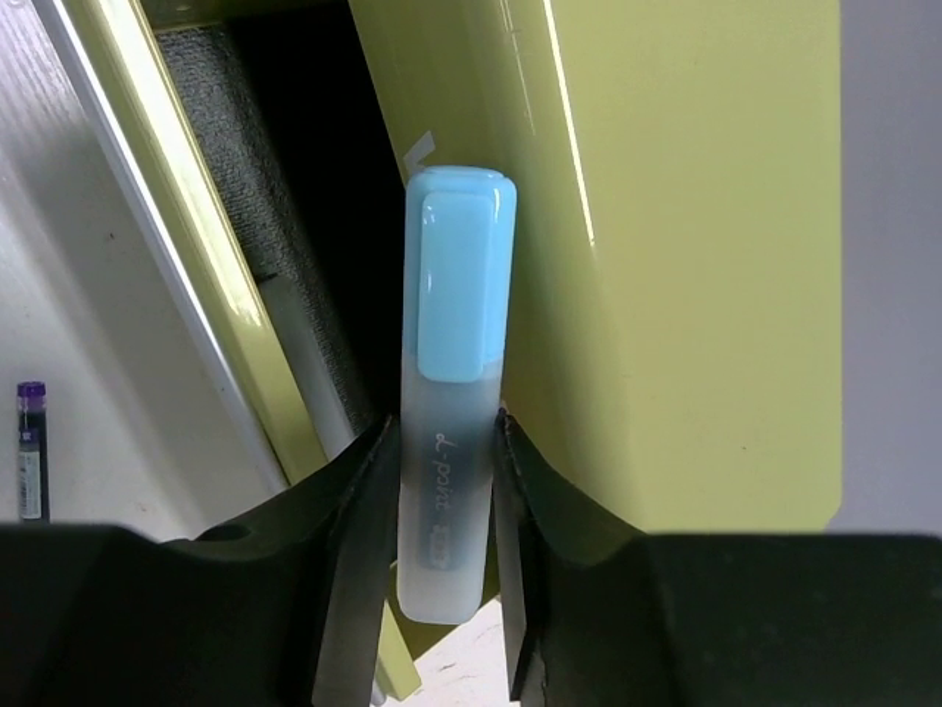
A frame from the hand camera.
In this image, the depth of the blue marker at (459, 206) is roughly 0.12 meters.
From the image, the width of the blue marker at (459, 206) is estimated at 0.02 meters.
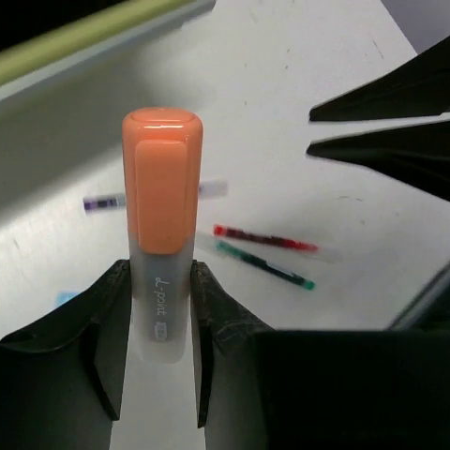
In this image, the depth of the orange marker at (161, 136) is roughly 0.10 meters.
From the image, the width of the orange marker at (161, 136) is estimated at 0.02 meters.
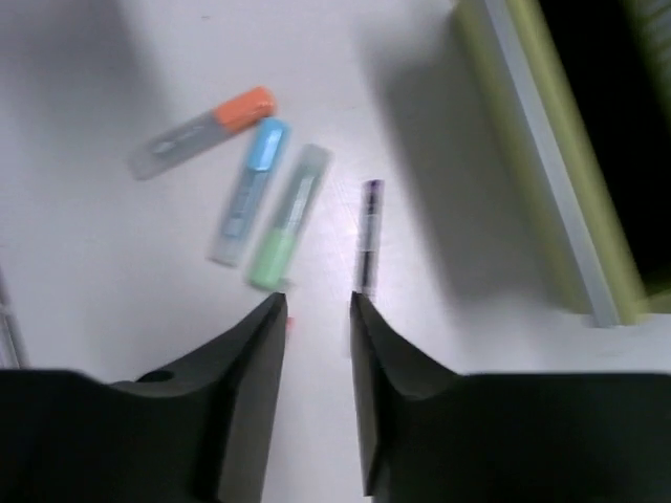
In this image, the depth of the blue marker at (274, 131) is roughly 0.32 meters.
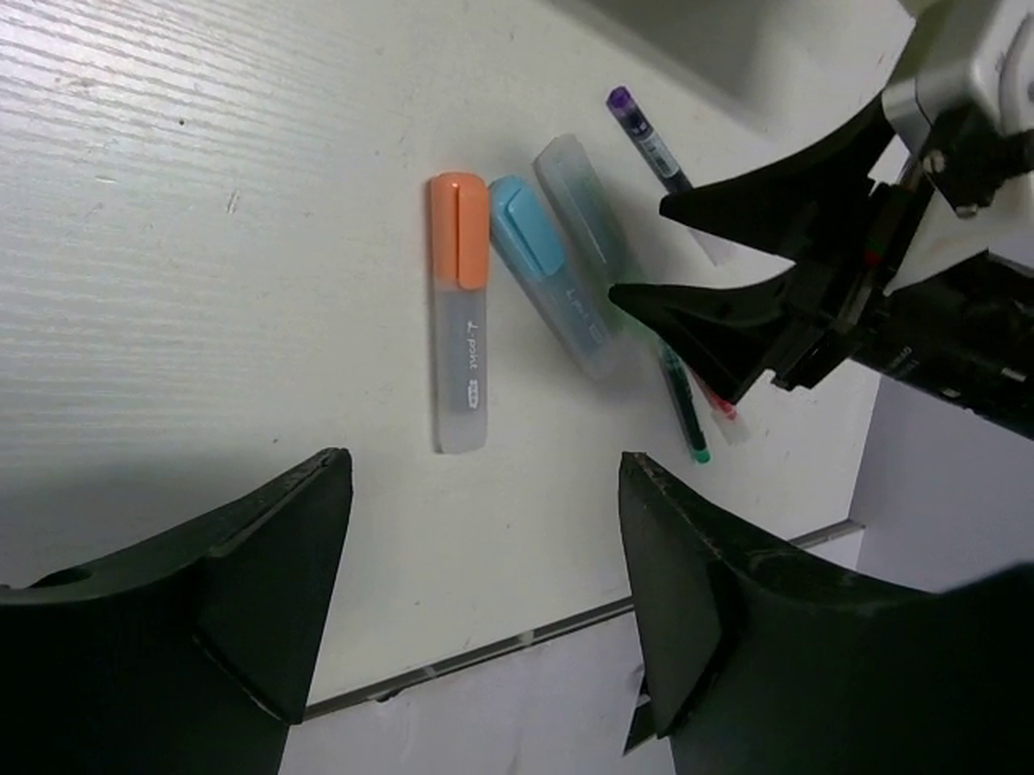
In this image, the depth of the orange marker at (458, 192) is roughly 0.25 meters.
